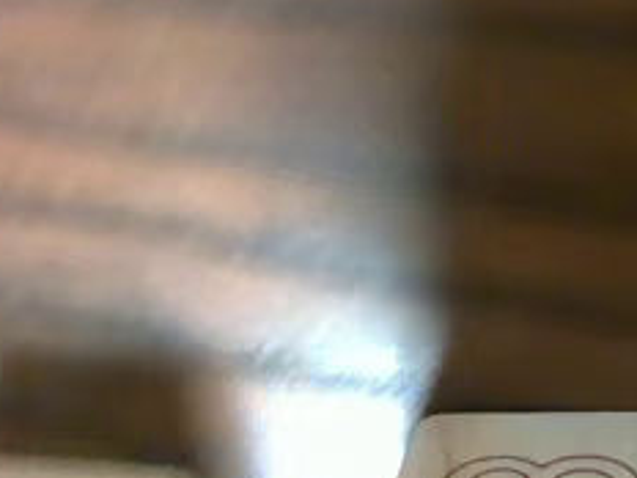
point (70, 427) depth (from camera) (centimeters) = 12
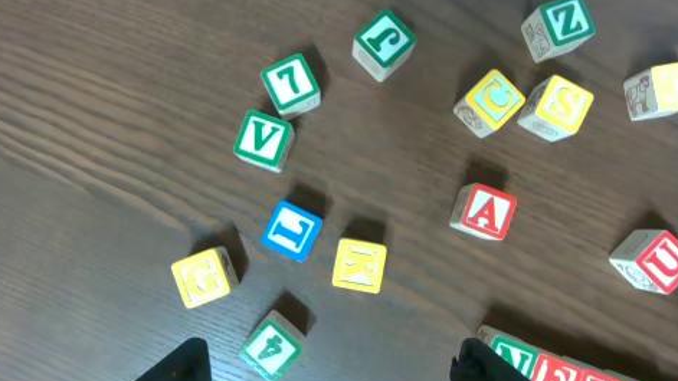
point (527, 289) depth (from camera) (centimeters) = 32
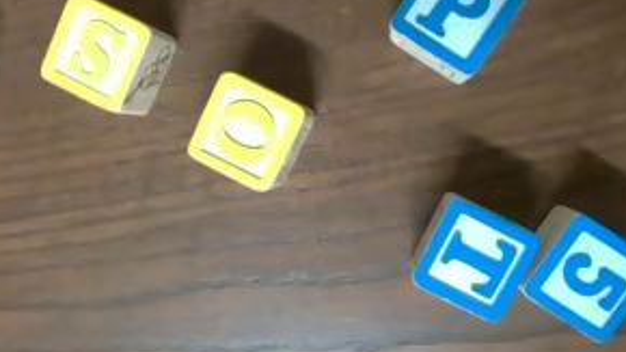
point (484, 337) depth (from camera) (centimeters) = 25
